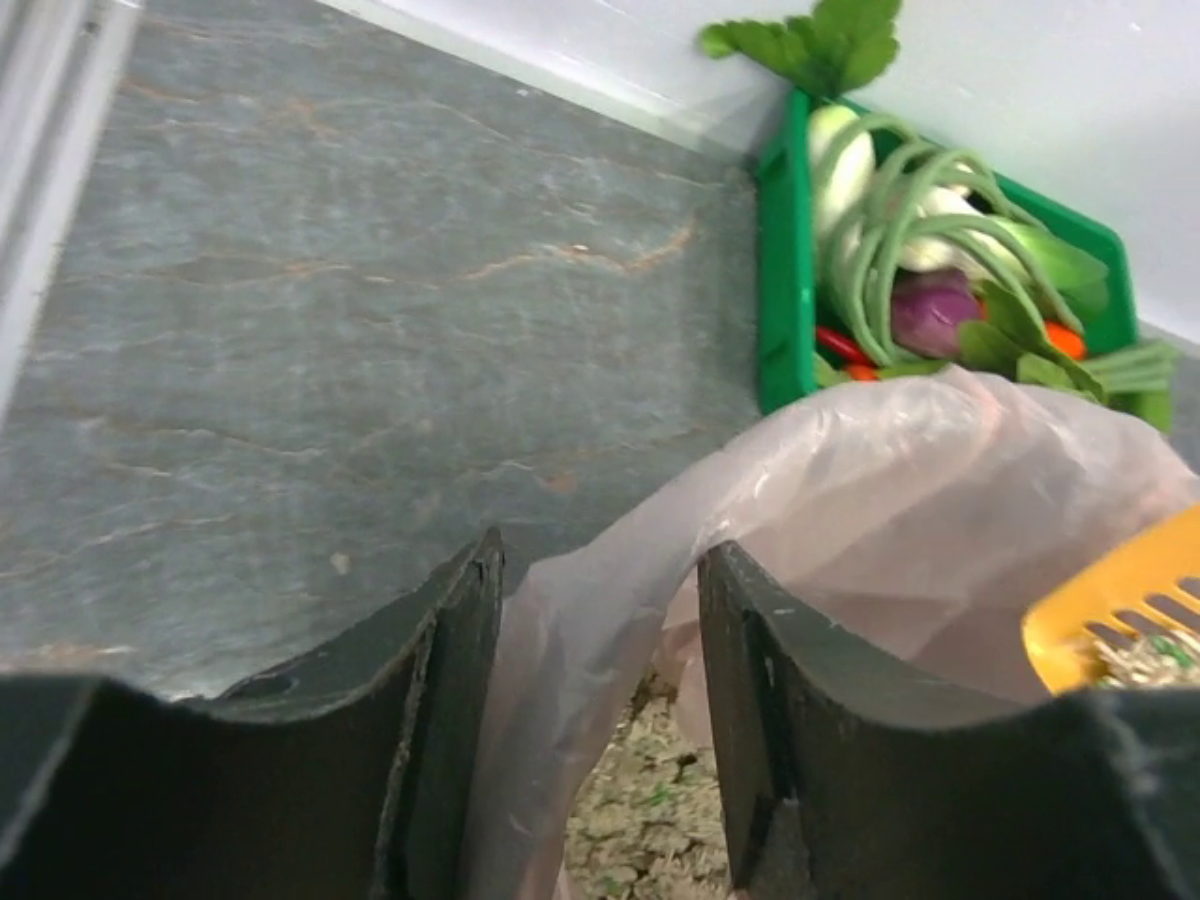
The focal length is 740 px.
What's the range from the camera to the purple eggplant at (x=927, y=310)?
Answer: It's roughly 501 millimeters from the lens.
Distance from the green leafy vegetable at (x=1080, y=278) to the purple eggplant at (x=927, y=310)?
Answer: That's roughly 176 millimeters.
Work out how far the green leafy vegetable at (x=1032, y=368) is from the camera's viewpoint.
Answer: Roughly 466 millimeters from the viewpoint.
